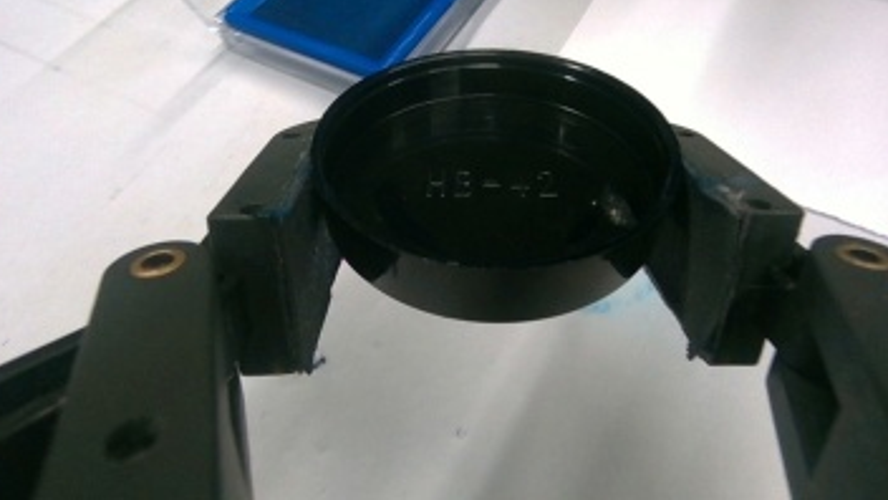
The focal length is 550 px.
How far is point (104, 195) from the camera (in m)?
0.198
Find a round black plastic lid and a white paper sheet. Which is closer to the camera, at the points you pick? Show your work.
Round black plastic lid: at (495, 157), depth ≈ 9.3 cm
White paper sheet: at (828, 82), depth ≈ 18.9 cm
Comparison: 9.3 < 18.9
Answer: round black plastic lid
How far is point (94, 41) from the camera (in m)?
0.249
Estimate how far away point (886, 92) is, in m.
0.184
